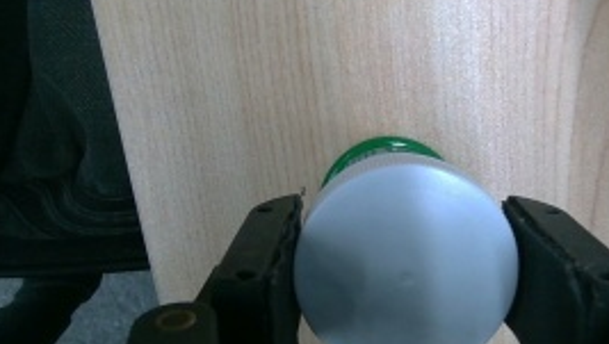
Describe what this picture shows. A round, pale grey-topped container with a green part is between two black gripper fingers above a light wood-grained surface, with dark items and a grey floor off to the left.
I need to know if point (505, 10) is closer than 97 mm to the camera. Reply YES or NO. NO
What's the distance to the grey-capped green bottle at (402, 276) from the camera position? 79 mm
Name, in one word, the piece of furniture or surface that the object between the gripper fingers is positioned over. Table
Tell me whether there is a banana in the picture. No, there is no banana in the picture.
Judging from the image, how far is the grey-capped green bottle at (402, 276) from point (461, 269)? 10 mm
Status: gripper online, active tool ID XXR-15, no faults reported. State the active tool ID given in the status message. The active tool ID is XXR-15.
